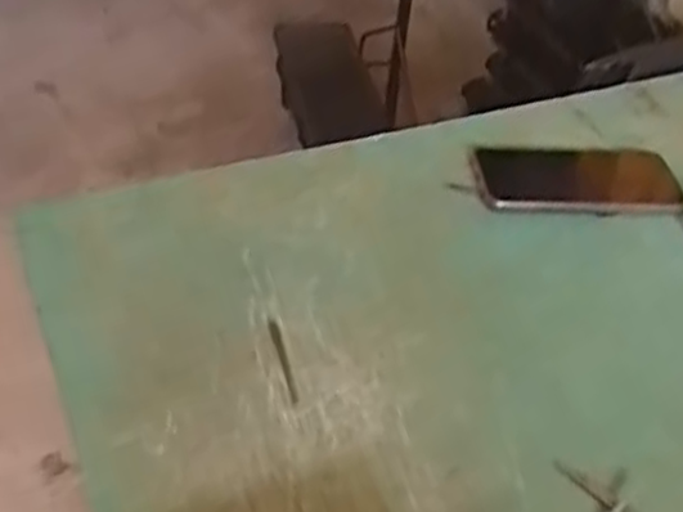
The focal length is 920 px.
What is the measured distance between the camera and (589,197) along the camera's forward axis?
73.8 cm

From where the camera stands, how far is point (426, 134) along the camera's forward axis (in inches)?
30.70

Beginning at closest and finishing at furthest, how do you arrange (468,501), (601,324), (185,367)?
(468,501)
(185,367)
(601,324)

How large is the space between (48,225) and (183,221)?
0.093 m

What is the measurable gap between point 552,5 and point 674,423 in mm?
1279

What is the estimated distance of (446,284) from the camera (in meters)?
0.657

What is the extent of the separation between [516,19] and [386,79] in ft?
0.889

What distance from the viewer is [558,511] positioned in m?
0.529

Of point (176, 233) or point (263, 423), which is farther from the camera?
point (176, 233)

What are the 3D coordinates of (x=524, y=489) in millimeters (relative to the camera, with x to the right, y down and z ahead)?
(107, 137, 540)

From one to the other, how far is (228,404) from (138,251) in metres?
0.144

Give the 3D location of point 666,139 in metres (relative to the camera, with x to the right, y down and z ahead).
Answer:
(0.284, -0.102, 0.804)

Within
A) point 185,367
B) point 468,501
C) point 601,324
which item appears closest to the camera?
point 468,501

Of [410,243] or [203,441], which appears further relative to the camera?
[410,243]

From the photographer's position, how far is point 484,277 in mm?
667

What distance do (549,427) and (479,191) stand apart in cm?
22.7

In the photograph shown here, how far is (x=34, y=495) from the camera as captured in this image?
3.873ft

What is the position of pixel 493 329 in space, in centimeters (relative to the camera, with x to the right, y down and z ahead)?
(10.4, 5.1, 63.2)

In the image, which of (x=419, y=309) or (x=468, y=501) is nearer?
(x=468, y=501)

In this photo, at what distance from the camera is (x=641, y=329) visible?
64.3cm

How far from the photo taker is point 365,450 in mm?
544

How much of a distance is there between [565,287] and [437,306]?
0.327ft

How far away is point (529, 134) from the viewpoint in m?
0.790
